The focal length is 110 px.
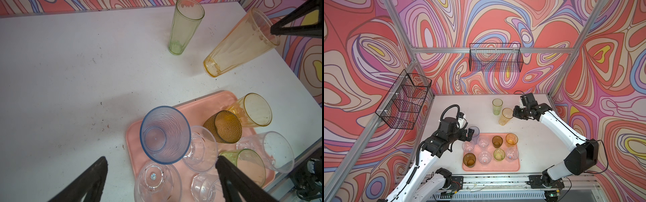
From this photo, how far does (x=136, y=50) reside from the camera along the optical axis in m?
0.398

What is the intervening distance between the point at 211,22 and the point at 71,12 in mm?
583

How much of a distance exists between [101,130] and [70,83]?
15.6cm

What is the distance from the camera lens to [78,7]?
428 mm

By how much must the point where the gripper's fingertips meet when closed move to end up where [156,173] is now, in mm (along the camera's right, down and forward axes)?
(-13, 119, 184)

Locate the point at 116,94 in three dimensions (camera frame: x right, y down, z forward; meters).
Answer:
(-0.134, -0.012, 0.330)

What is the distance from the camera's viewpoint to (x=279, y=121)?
408 millimetres

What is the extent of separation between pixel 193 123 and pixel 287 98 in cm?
42.9

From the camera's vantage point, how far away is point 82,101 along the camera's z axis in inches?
12.09

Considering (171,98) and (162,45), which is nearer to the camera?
(171,98)

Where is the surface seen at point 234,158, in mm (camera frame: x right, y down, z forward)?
(163, 124, 253)

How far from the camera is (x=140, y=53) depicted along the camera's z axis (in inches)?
15.64

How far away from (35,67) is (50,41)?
3.58 inches

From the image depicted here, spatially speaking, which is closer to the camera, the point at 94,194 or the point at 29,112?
the point at 94,194

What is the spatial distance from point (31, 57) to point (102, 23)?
9.11 inches

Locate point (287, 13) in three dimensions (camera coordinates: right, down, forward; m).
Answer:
(0.593, -0.378, 0.532)

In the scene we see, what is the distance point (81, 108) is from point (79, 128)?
0.156ft

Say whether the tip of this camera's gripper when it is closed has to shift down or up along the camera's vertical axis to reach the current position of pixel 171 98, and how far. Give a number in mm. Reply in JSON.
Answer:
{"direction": "up", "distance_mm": 53}

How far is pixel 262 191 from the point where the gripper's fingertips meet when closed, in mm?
64

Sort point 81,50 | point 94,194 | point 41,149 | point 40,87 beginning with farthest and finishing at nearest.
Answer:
point 81,50, point 40,87, point 41,149, point 94,194

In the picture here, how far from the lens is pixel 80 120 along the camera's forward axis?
0.953 feet

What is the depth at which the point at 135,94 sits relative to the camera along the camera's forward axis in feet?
1.122

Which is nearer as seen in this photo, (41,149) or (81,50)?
(41,149)

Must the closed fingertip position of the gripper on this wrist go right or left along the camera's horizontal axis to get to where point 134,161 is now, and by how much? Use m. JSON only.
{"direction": "left", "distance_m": 0.068}

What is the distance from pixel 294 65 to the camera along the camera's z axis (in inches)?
21.92

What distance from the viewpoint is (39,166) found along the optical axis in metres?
0.246

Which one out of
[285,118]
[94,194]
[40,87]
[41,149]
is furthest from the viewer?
[285,118]
